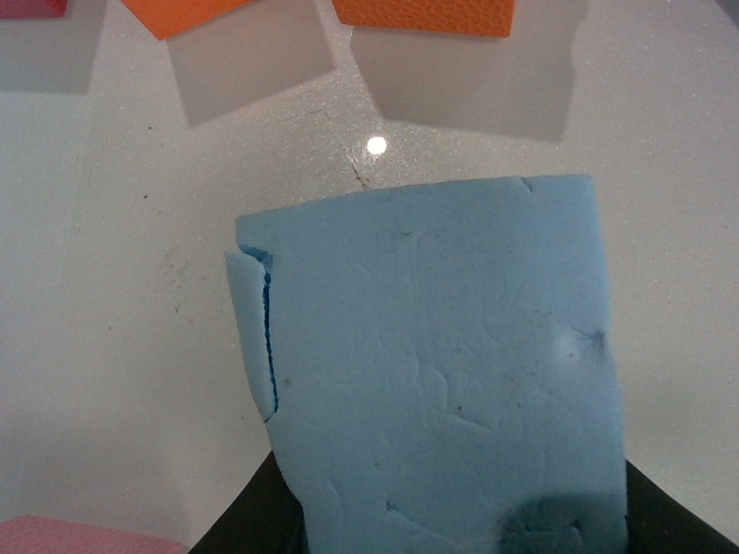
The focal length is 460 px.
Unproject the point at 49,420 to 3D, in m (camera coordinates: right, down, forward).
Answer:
(-0.123, 0.053, 0.175)

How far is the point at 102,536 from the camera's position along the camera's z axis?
0.155 metres

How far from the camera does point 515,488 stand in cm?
6.4

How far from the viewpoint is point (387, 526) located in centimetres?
6.4

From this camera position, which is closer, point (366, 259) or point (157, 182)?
point (366, 259)

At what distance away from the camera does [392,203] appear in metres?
0.070

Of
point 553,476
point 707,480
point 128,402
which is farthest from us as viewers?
point 128,402

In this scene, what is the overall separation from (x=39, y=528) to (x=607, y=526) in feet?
0.605

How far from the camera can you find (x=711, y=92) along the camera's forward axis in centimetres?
14.3

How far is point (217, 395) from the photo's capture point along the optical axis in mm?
163

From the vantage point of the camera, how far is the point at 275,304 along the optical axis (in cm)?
7.0

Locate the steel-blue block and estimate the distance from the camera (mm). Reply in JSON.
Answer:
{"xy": [439, 368], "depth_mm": 66}

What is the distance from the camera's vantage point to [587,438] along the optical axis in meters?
0.064

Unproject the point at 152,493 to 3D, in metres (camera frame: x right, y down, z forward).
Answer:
(-0.077, 0.075, 0.162)

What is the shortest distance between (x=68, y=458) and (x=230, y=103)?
148 millimetres

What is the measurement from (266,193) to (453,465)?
13.1cm

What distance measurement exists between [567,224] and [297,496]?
0.057m

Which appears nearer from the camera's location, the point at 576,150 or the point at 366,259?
the point at 366,259
